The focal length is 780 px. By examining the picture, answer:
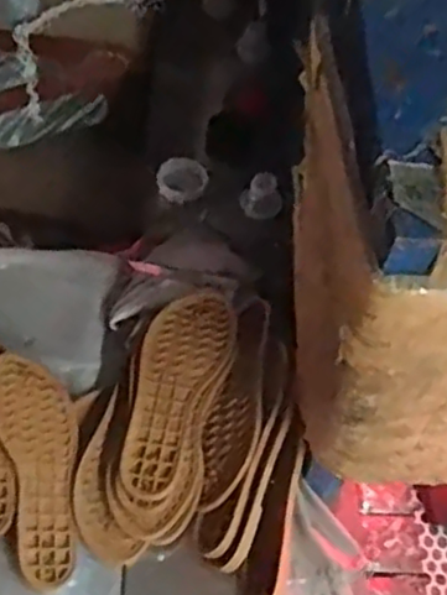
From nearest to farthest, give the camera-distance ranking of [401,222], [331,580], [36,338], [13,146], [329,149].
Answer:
[401,222]
[329,149]
[331,580]
[36,338]
[13,146]

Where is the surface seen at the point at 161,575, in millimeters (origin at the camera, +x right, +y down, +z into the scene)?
(-60, 269, 732)

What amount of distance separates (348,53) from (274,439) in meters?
0.353

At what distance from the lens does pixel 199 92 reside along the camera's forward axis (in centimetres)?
127.9

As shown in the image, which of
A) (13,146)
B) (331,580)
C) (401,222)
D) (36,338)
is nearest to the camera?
(401,222)

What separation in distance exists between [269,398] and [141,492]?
0.157 meters

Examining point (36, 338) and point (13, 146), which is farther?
point (13, 146)

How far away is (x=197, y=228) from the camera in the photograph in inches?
38.17

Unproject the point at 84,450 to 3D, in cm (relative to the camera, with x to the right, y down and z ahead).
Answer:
(-14.2, 15.8, 78.9)

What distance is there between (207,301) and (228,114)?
0.346 m

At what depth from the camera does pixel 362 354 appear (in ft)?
1.877

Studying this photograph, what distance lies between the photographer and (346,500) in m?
0.815

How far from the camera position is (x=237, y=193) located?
3.510 ft

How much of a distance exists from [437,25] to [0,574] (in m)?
0.608

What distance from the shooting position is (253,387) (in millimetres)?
797

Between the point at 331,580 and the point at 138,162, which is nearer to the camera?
the point at 331,580

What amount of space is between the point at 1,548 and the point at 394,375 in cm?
41.5

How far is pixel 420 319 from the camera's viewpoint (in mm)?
532

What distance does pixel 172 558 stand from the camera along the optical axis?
0.741m

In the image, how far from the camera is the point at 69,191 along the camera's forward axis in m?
1.273

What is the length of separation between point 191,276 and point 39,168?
48.4cm

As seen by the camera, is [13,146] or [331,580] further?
[13,146]

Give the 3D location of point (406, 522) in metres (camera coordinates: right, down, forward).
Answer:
(0.195, 0.240, 0.813)
